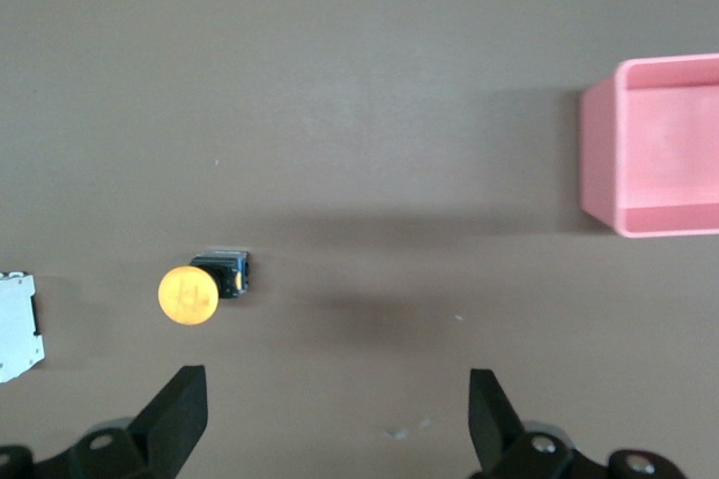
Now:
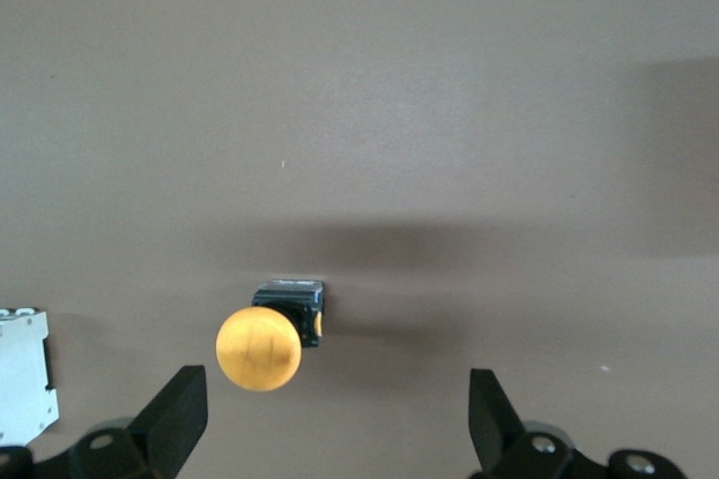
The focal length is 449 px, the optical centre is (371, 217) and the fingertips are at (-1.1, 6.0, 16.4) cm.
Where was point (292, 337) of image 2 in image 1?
[211, 286]
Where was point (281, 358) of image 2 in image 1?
[203, 301]
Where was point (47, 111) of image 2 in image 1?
[32, 118]
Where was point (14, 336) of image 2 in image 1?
[8, 292]
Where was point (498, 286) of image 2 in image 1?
[381, 257]
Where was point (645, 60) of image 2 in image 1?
[486, 88]
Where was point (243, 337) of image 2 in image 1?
[176, 286]
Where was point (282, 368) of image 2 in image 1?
[204, 308]
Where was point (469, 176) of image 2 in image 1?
[357, 173]
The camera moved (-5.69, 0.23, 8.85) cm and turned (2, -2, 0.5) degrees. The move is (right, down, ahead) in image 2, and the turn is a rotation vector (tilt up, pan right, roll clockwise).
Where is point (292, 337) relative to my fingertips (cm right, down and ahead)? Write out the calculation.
In image 1: (211, 286)
Lens distortion: small
Corrected for the turn = (211, 286) rotated by (-2, 2, -0.5) degrees = (228, 303)
Parallax in x = 228 - 292 = -64 px
Pixels from centre = 228 - 371 = -143 px
Depth = (focal length × move right - pixels from centre × move ahead) / parallax = (449 × (-5.69) - (-143) × 8.85) / (-64) = (-2554.81 - (-1265.55)) / (-64) = -1289.26 / (-64) = 20.1 cm
Right of the camera = (x - centre x) × depth / focal length = (292 - 371) × 20.1 / 449 = -3.5 cm
Down from the camera = (y - centre y) × depth / focal length = (337 - 217) × 20.1 / 449 = 5.4 cm
Offset = (right, down, depth) - fingertips = (-3.5, 5.4, 20.1) - (-1.1, 6.0, 16.4) = (-2.4, -0.6, 3.7) cm
Between the fingers? no
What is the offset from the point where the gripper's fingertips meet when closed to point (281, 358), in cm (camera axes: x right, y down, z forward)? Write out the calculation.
In image 1: (203, 301)
Lens distortion: small
Corrected for the turn = (203, 301) rotated by (-2, 2, -0.5) degrees = (220, 318)
Parallax in x = 220 - 281 = -61 px
Pixels from centre = 220 - 371 = -151 px
Depth = (focal length × move right - pixels from centre × move ahead) / parallax = (449 × (-5.69) - (-151) × 8.85) / (-61) = (-2554.81 - (-1336.35)) / (-61) = -1218.46 / (-61) = 20.0 cm
Right of the camera = (x - centre x) × depth / focal length = (281 - 371) × 20.0 / 449 = -4.0 cm
Down from the camera = (y - centre y) × depth / focal length = (358 - 217) × 20.0 / 449 = 6.3 cm
Offset = (right, down, depth) - fingertips = (-4.0, 6.3, 20.0) - (-1.1, 6.0, 16.4) = (-2.9, 0.3, 3.6) cm
Between the fingers? no
